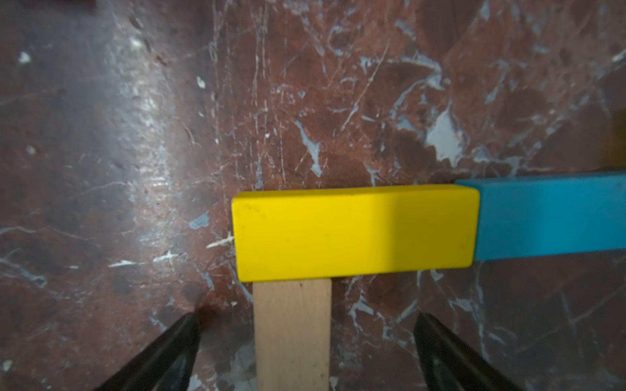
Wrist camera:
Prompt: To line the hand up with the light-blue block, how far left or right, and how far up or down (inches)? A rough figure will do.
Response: right 4; up 2

